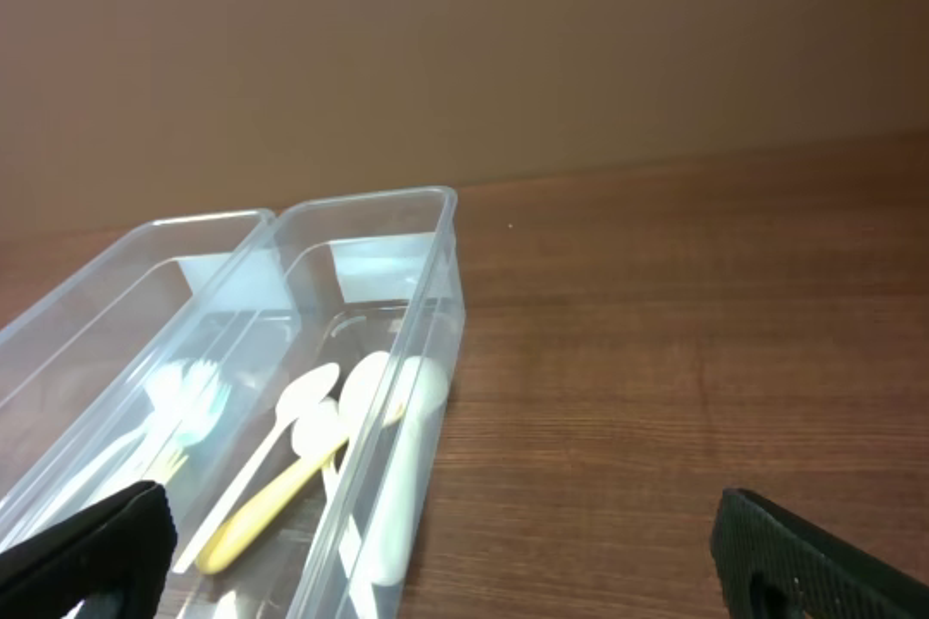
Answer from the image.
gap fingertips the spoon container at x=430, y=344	22.2 cm
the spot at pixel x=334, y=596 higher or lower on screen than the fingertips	lower
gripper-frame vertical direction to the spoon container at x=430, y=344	down
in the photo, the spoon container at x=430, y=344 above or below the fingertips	above
